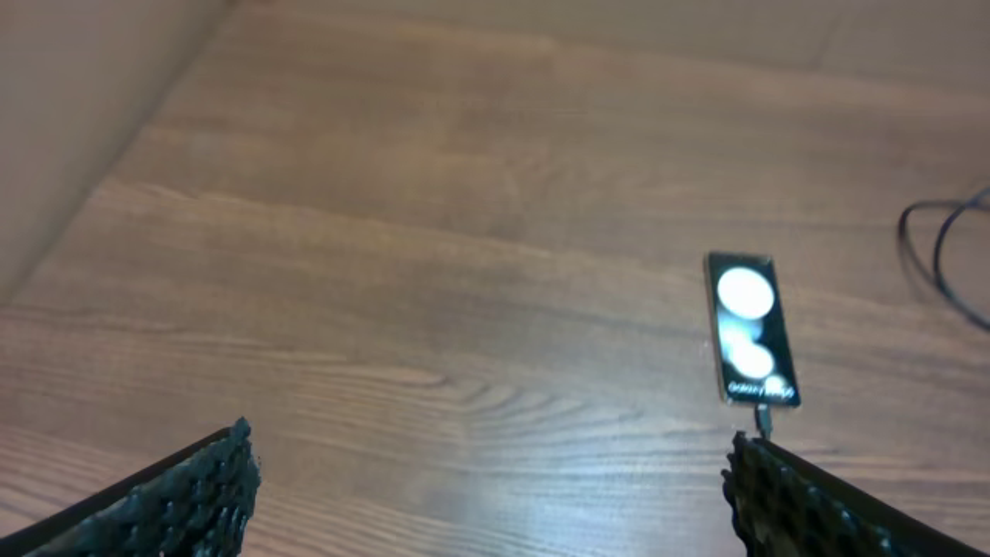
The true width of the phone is 7.4 centimeters.
